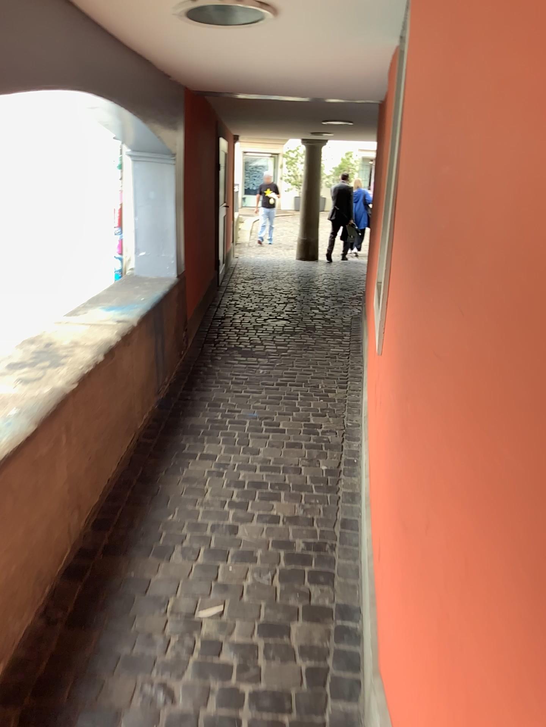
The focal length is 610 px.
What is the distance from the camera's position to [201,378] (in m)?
4.28

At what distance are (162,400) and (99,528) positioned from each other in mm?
1478

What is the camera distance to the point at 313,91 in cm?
431

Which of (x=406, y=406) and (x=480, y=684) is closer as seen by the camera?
(x=480, y=684)

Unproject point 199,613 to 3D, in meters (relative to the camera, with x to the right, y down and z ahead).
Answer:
(-0.23, 0.82, 1.93)

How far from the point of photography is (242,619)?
1912 mm

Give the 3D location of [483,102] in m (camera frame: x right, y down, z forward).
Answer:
(0.29, -0.35, 0.83)

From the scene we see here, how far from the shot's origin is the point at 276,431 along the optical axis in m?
3.39

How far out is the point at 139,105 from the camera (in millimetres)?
3174

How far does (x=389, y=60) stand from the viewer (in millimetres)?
3148

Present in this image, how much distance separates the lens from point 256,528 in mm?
2422

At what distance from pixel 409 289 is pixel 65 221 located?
387cm

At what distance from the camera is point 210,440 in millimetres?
3256

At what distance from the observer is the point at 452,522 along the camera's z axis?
945mm

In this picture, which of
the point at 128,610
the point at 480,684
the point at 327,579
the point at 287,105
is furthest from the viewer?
the point at 287,105

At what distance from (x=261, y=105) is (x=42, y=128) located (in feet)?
5.51

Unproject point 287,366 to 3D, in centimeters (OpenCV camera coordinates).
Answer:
(11, 8, 454)

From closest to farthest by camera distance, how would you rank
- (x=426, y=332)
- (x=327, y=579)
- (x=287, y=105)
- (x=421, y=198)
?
(x=426, y=332)
(x=421, y=198)
(x=327, y=579)
(x=287, y=105)

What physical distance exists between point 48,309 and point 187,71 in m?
2.21

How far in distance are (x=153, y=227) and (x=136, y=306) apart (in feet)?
3.65

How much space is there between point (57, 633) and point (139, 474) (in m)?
1.05

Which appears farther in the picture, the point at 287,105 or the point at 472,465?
the point at 287,105

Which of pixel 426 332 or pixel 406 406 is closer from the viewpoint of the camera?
pixel 426 332
